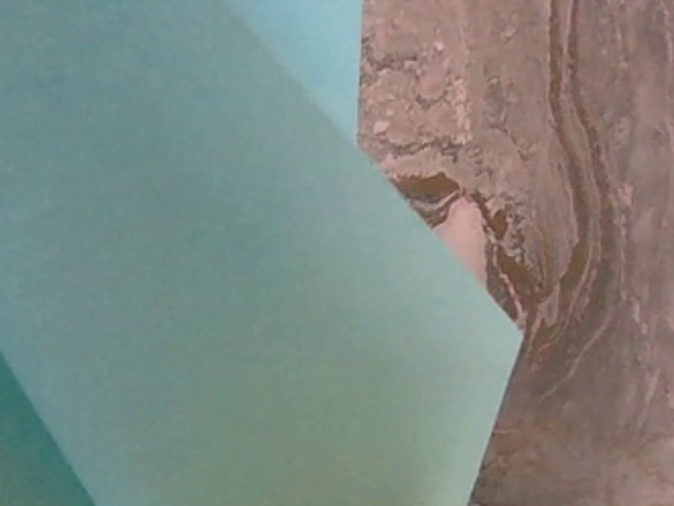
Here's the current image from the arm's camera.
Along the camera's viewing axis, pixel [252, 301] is 8.2 cm out.
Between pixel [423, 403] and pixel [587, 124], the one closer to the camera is pixel [423, 403].
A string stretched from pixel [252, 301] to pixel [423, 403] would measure 2.6 cm.
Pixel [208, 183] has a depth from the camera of 7.7 cm.
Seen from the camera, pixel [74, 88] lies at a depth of 7.1 cm.
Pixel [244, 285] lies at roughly 8.1 cm from the camera.
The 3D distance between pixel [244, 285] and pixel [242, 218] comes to 0.7 cm.
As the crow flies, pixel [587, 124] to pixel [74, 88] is 10.6 cm.
